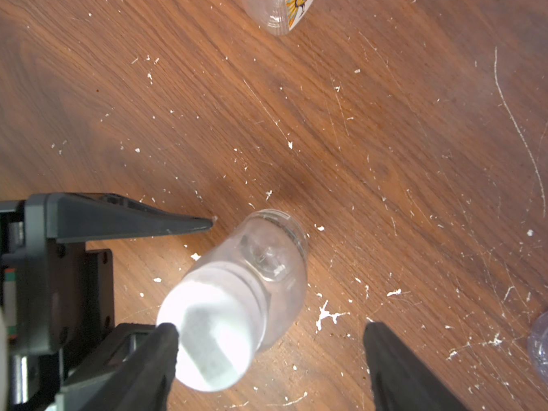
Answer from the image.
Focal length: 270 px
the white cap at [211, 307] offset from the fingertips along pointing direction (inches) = 0.4
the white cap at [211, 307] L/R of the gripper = left
